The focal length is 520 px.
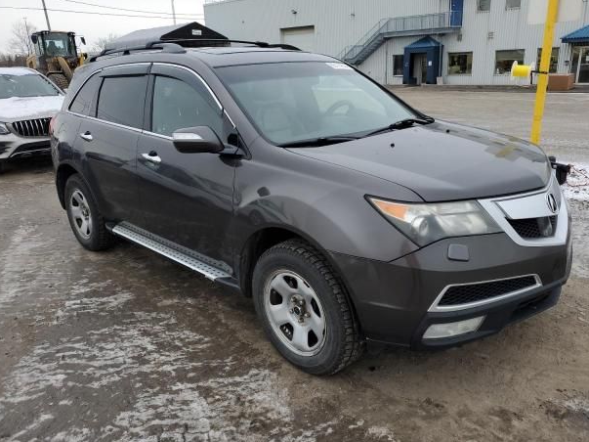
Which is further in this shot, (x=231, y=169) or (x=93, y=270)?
(x=93, y=270)

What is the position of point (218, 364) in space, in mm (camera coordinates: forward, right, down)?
(3189, -464, 872)

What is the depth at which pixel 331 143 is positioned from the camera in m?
3.19

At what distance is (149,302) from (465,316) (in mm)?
2490

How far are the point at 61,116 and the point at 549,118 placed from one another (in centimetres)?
1370

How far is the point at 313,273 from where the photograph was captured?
8.98ft

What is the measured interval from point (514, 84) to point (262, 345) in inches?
1369

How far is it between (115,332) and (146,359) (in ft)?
1.52

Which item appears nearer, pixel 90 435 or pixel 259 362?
pixel 90 435

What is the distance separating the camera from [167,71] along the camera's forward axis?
12.7ft

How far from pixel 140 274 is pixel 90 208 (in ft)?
2.67

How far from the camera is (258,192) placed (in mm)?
3008

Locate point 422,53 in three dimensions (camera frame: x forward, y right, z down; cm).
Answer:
(3818, 944, -1235)

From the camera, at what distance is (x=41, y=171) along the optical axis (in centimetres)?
938

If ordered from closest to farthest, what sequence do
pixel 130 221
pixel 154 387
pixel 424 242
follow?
pixel 424 242 < pixel 154 387 < pixel 130 221

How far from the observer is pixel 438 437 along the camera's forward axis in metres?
2.51

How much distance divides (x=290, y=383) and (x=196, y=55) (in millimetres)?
2349

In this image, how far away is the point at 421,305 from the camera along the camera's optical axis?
2.47m

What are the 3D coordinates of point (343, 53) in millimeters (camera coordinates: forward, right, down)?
(44090, 4151, -14231)

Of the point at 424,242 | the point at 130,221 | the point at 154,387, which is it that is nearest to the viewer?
the point at 424,242

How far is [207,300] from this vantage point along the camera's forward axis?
405 centimetres

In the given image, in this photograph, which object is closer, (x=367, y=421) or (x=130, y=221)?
(x=367, y=421)

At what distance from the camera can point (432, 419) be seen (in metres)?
2.64
